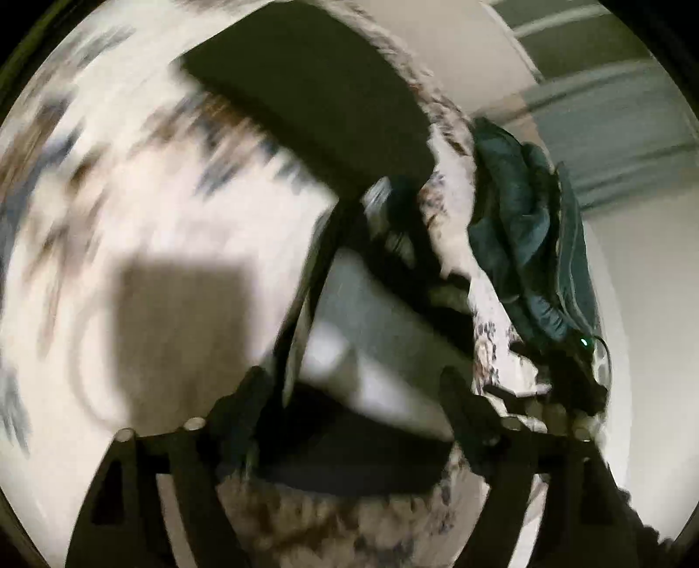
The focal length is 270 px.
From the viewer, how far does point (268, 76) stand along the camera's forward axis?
20.0 centimetres

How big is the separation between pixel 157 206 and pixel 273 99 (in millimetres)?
153

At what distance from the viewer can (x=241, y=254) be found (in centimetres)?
21.0

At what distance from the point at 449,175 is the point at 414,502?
2.232ft

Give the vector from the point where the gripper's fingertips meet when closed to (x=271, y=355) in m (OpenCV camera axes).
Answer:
(-0.066, 0.014, 0.076)

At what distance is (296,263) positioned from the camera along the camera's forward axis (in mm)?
247

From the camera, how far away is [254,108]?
0.211 m

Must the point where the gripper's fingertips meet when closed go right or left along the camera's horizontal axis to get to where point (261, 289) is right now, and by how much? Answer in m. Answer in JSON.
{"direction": "left", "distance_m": 0.076}

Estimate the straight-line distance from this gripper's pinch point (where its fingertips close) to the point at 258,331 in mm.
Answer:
108

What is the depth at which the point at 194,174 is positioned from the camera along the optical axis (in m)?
0.188

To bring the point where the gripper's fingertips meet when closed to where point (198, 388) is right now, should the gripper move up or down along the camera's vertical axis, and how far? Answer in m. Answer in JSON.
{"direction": "down", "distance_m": 0.033}

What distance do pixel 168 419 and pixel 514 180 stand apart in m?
0.794

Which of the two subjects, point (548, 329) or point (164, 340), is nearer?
point (164, 340)

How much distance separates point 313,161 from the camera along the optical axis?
0.257 meters

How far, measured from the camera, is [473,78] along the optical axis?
0.916m

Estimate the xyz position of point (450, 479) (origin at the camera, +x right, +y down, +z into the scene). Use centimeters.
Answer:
(16.2, 30.7, 35.0)

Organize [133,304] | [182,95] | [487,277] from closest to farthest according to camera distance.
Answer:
[133,304]
[182,95]
[487,277]

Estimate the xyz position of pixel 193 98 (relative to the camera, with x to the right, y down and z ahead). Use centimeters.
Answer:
(-16.9, -20.7, 18.9)

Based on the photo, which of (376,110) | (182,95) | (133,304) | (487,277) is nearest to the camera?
(133,304)

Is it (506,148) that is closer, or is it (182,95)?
(182,95)

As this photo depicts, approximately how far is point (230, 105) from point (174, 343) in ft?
0.781

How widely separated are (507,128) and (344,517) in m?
1.562

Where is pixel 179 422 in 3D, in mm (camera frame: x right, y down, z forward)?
(-122, 90, 145)

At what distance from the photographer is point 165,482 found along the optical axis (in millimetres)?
118

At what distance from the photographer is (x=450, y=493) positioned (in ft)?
1.127

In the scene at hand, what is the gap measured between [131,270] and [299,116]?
0.210 meters

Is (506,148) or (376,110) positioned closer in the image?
(376,110)
